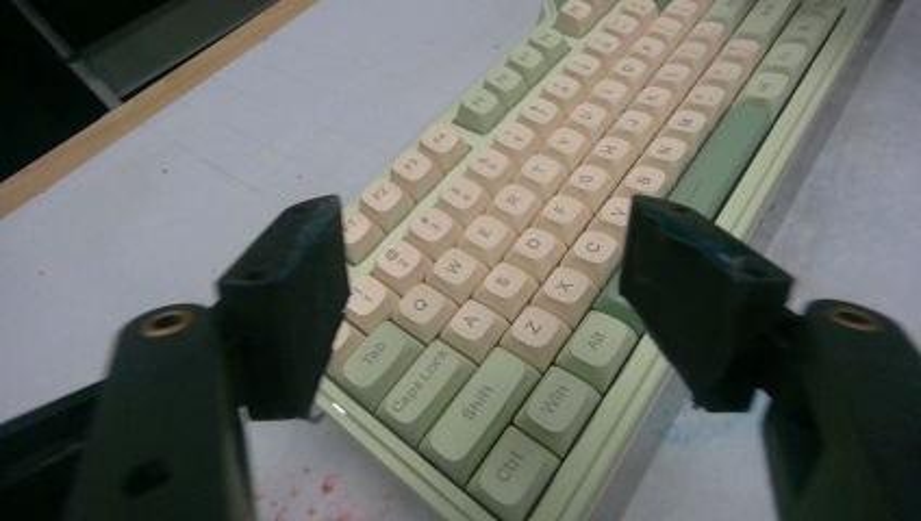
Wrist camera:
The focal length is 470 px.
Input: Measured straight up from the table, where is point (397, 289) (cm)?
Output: 3.0
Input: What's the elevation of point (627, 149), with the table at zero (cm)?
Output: 3.0
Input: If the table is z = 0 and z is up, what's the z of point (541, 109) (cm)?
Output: 3.5
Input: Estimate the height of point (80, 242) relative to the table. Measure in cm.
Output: 0.0
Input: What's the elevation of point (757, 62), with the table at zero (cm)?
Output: 2.5
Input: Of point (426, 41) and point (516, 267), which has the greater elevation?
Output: point (516, 267)
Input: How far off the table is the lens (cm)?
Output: 16.8
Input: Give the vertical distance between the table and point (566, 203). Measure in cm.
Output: 3.0
